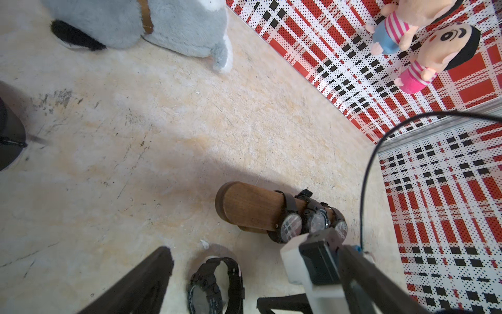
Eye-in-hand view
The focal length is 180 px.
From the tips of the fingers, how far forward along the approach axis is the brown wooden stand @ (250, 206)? 105 millimeters
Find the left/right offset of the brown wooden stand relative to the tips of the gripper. 4 millimeters to the left
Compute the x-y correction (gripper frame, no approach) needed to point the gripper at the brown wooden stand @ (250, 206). 4 millimeters to the left, then 63 millimeters down
